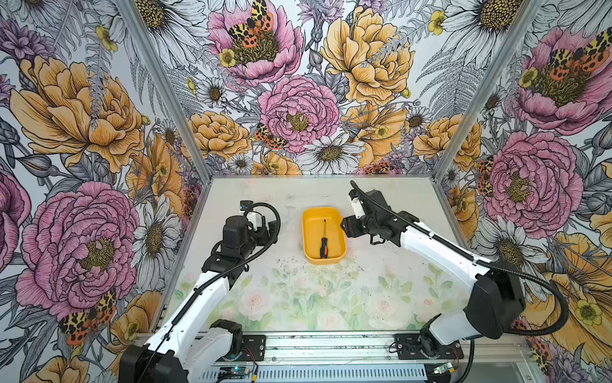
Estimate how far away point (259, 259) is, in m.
0.952
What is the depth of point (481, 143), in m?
0.964
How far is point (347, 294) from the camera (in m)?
0.864
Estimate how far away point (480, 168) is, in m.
0.972
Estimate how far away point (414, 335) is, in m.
0.775
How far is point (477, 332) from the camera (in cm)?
47.5
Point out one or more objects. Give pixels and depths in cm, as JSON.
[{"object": "orange black handled screwdriver", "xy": [324, 250], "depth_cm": 94.0}]
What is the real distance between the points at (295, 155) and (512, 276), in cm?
93.7
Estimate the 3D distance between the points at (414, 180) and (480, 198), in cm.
32.3
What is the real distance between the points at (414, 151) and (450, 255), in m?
0.793
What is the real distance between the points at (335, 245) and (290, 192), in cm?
35.2
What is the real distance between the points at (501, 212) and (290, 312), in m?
0.824
